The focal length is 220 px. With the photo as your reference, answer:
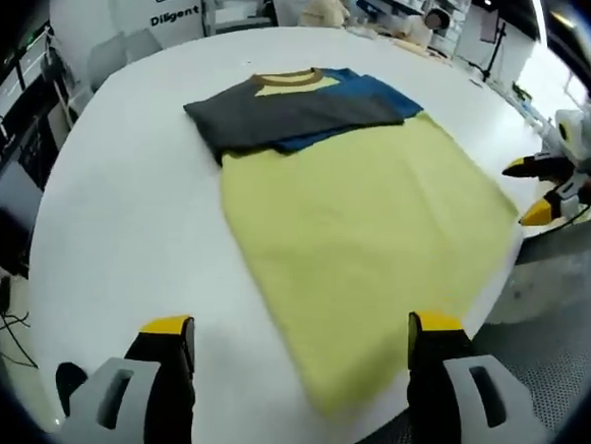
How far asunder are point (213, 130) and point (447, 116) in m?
0.432

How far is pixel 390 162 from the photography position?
0.220m

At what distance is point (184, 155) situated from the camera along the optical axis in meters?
0.210

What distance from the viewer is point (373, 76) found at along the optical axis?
376 millimetres

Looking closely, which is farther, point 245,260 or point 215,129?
point 215,129

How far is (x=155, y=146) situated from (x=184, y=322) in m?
0.229

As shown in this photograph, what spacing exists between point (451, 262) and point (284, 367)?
16.9 centimetres

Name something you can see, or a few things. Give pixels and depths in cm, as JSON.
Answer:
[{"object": "large white desk", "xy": [124, 211], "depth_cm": 16.9}, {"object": "T-shirt", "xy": [307, 160], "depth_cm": 20.9}, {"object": "brown collar", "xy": [285, 78], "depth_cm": 31.5}]

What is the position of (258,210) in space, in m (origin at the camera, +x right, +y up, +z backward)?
(-0.030, 0.010, -0.176)

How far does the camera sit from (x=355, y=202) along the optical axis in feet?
0.613

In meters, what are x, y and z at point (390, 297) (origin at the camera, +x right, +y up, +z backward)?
(0.071, -0.057, -0.145)

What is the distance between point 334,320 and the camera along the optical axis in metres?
0.136

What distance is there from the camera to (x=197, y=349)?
0.119 metres

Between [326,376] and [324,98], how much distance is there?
0.328 m

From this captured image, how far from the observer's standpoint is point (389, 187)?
199 mm

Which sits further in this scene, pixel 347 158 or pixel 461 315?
pixel 347 158

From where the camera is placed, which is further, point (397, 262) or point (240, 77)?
point (240, 77)

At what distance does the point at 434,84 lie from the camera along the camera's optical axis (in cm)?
44.6
